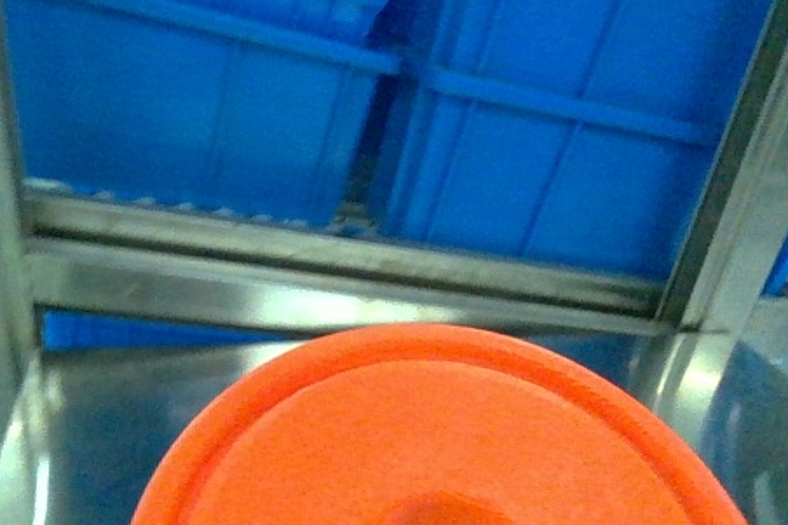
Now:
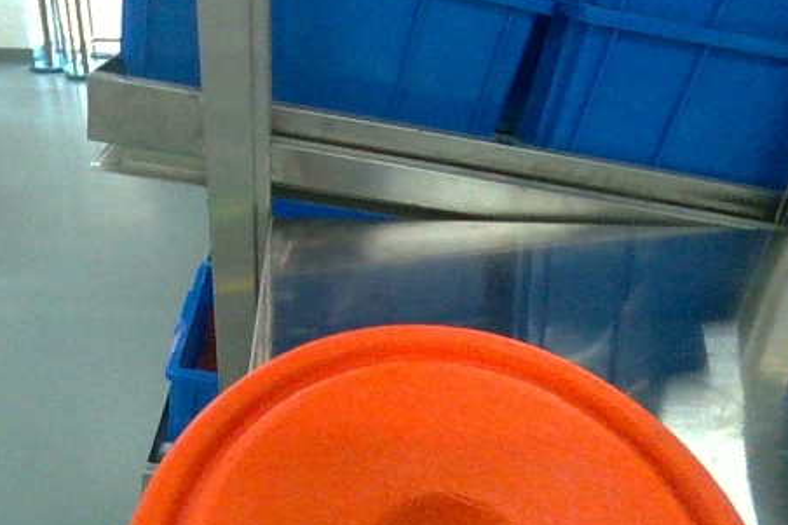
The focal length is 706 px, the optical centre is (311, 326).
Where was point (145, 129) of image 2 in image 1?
out of view
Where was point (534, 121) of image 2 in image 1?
[382, 201]
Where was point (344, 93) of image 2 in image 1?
[142, 167]
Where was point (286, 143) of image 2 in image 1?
[55, 247]
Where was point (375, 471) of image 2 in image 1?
moved
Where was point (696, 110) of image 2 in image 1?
[568, 193]
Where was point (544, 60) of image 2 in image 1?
[392, 128]
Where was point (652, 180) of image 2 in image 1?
[522, 275]
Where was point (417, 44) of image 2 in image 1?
[233, 108]
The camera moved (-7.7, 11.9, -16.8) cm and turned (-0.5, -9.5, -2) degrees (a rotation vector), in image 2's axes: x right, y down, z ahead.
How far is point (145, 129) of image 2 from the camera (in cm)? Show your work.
In image 1: out of view, so can't triangulate
Estimated depth ~ 73.6 cm
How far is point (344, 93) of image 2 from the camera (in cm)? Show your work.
In image 1: (142, 167)
Lens distortion: small
Corrected for the turn = (142, 167) rotated by (0.5, 9.5, 2) degrees = (267, 161)
Disparity in x = 267 - 344 = -77 px
Pixels from centre = 267 - 311 = -44 px
Depth = (focal length * move right - pixels from centre * move ahead) / disparity = (706 * (-7.7) - (-44) * (-16.8)) / (-77) = (-5436.2 - 739.2) / (-77) = -6175.4 / (-77) = 80.2 cm
